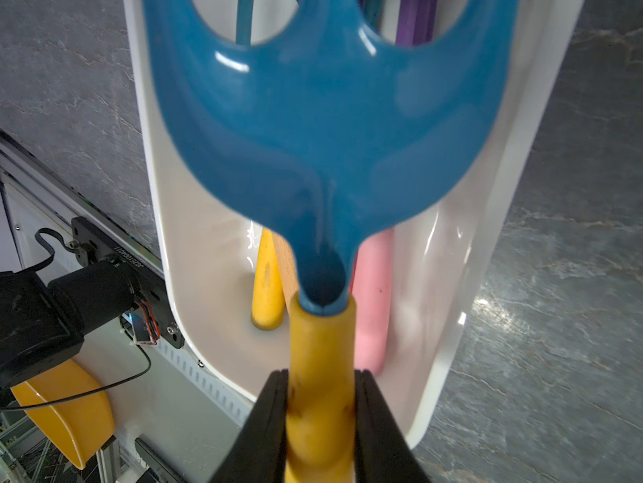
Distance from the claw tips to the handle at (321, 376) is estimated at 3 centimeters.
